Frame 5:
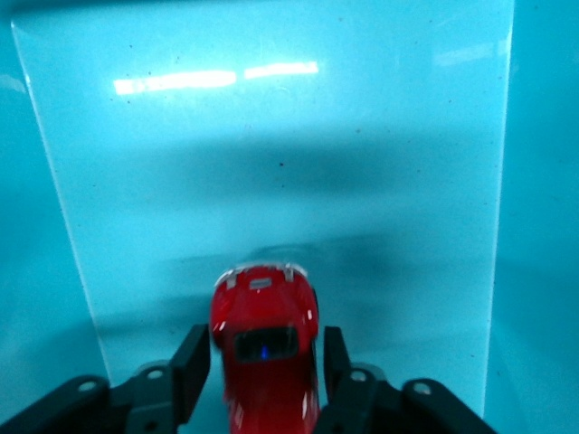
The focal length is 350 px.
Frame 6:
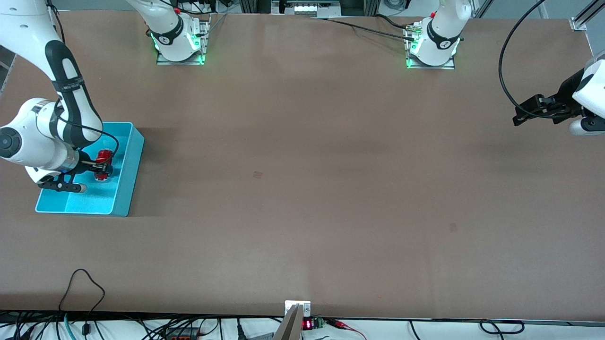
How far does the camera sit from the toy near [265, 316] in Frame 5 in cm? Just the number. 14.2
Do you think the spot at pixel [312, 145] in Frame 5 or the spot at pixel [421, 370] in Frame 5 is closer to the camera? spot at pixel [312, 145] in Frame 5
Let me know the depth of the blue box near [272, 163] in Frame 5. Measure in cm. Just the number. 16.5
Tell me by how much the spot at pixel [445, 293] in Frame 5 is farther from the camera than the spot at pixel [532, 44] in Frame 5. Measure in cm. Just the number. 4.1
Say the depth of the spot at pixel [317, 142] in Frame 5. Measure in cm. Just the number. 16.3
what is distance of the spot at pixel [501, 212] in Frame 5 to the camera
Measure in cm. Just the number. 17.6
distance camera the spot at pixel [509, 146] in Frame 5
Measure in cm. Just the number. 16.5
